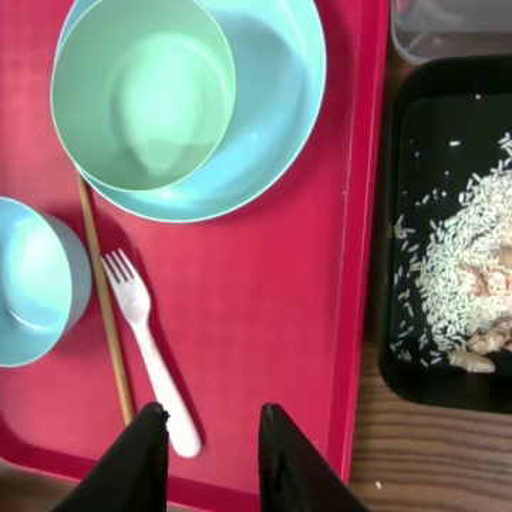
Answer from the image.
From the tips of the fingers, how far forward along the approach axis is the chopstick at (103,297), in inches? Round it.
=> 9 in
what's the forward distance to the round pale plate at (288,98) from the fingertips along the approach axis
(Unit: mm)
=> 234 mm
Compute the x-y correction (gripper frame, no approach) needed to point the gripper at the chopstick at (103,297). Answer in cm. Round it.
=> left 8 cm, then down 10 cm
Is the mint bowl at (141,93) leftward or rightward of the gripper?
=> left
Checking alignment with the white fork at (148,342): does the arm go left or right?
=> left
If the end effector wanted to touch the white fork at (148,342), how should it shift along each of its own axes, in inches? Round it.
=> left 2 in, then down 5 in, then forward 8 in
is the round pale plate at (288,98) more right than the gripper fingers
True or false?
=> true
